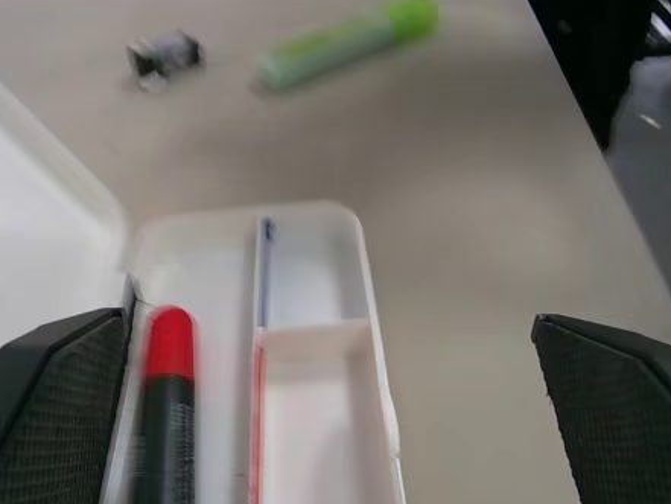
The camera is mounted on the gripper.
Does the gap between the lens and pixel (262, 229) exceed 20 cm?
Yes

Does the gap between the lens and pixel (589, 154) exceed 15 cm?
Yes

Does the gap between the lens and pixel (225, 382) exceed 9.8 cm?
Yes

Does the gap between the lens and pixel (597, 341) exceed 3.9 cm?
Yes

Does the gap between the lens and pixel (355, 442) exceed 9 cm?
Yes

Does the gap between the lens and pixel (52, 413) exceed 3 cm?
Yes

